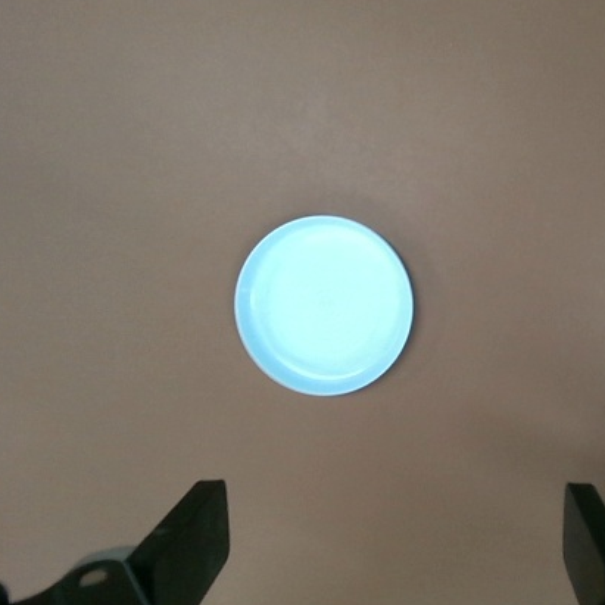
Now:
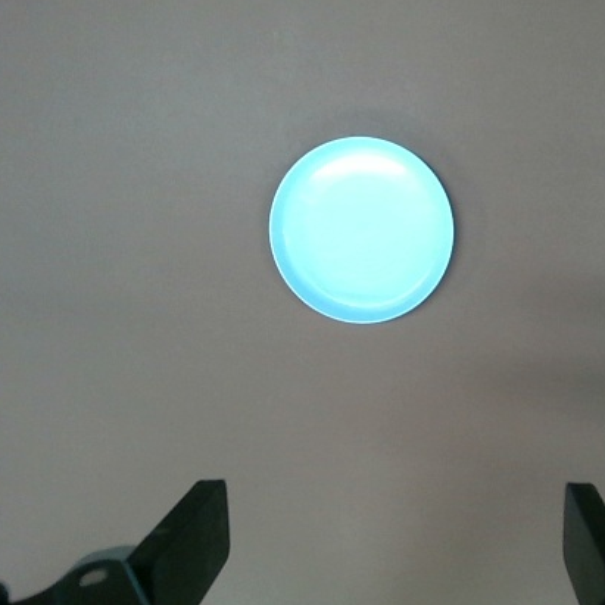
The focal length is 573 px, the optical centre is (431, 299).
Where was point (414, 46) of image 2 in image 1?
[423, 153]
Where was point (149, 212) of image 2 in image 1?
[133, 226]
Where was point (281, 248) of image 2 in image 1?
[245, 301]
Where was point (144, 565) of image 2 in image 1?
on the gripper
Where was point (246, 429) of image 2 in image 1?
[159, 456]
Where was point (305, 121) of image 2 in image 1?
[304, 189]
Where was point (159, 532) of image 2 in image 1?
on the gripper
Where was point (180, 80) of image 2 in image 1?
[202, 117]
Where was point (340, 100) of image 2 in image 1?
[342, 181]
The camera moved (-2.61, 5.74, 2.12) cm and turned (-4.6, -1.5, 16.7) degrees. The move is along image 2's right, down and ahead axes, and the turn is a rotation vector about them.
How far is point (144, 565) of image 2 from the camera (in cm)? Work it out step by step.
In image 1: it moves with the camera, so can't triangulate
Depth ≈ 11.4 cm
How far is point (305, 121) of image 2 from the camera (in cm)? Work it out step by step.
In image 1: (304, 189)
Lens distortion: small
With the camera's turn undone = (304, 189) rotated by (4.6, 1.5, -16.7) degrees = (284, 182)
Parallax in y = 182 - 121 = 61 px
Pixels from centre = 182 - 299 = -117 px
Depth = (focal length * move down - pixels from centre * move ahead) / parallax = (573 * 5.74 - (-117) * 2.12) / 61 = (3289.02 - (-248.04)) / 61 = 3537.06 / 61 = 58.0 cm
